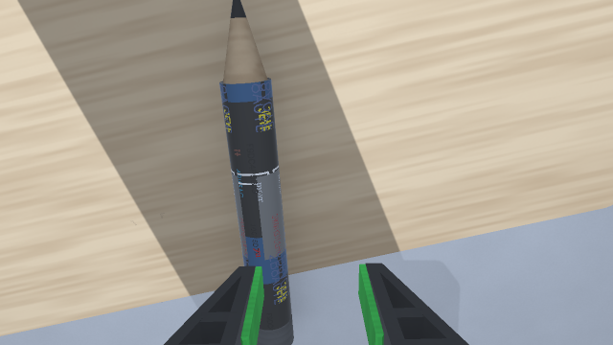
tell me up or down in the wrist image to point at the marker up
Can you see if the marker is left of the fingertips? yes
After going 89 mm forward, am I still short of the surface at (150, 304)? no
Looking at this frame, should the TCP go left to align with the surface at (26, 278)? yes
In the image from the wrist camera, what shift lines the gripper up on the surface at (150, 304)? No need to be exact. 75 mm to the left and 51 mm down
